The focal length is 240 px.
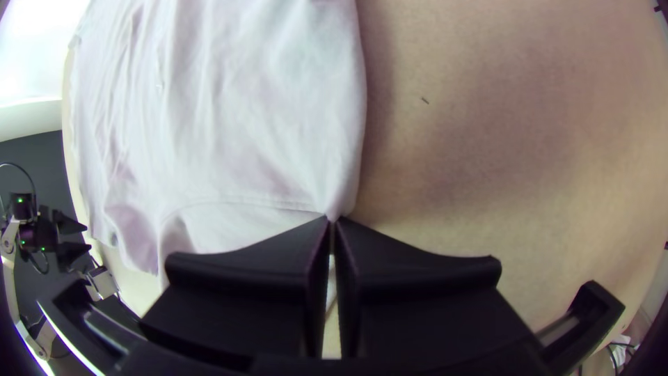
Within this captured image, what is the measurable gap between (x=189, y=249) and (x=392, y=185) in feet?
0.532

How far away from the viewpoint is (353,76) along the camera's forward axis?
9.7 centimetres

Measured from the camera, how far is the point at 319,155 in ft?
0.348

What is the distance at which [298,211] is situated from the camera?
116 millimetres

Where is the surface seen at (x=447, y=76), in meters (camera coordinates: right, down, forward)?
(0.048, -0.035, 0.089)

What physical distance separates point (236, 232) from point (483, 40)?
0.167 metres

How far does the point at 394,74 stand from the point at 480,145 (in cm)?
4.9

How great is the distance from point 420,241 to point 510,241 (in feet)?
0.159

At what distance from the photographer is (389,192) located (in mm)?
105

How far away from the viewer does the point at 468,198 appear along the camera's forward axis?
94 mm

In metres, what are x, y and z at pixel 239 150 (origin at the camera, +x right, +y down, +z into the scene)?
(-0.050, -0.004, 0.121)

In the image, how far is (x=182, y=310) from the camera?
3.0 cm

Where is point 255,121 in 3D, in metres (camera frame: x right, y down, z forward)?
(-0.039, -0.019, 0.115)

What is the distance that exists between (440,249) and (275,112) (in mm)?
104

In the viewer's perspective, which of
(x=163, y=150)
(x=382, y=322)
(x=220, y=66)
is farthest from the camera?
(x=163, y=150)

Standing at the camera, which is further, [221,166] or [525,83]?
[221,166]

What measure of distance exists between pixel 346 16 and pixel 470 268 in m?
0.105

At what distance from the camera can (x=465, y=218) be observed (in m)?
0.096

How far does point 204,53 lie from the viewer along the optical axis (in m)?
0.124

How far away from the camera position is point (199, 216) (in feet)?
0.473

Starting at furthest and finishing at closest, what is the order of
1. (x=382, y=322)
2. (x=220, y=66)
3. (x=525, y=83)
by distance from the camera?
(x=220, y=66) → (x=525, y=83) → (x=382, y=322)

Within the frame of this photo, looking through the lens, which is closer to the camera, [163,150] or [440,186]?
[440,186]
